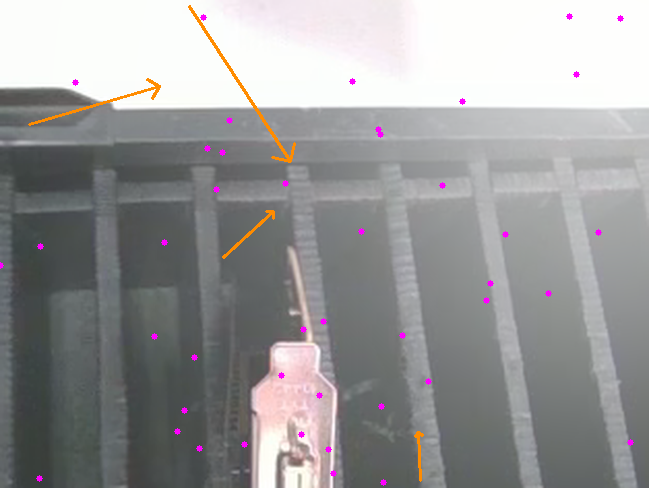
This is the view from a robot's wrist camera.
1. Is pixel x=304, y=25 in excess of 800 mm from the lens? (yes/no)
no
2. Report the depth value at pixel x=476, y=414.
354 mm
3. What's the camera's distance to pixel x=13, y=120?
294 mm
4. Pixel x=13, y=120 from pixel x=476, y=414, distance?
224 mm
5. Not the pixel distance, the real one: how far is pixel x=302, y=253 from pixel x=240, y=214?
32 mm
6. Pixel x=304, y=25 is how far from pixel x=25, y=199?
249 mm
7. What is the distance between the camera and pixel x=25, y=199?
309 mm
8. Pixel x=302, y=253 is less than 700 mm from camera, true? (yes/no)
yes
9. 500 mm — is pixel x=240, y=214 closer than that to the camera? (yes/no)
yes
